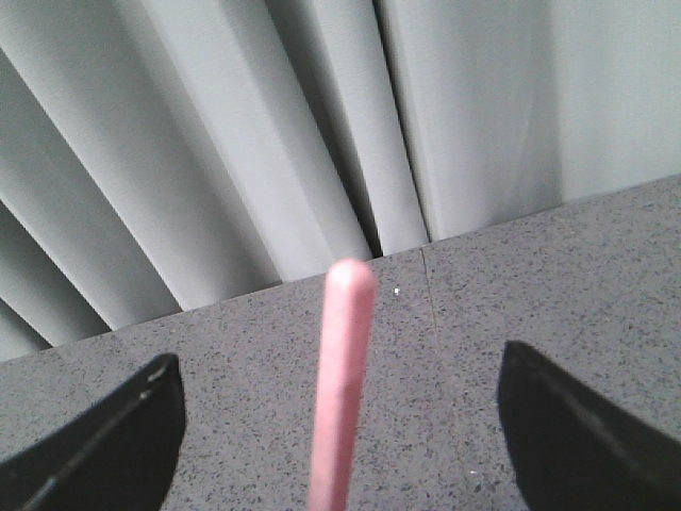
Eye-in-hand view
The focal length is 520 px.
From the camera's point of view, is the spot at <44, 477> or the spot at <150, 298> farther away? the spot at <150, 298>
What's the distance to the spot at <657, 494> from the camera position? 6.1 centimeters
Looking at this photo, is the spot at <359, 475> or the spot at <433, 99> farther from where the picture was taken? the spot at <433, 99>
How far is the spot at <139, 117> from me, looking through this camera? 40.4 centimeters
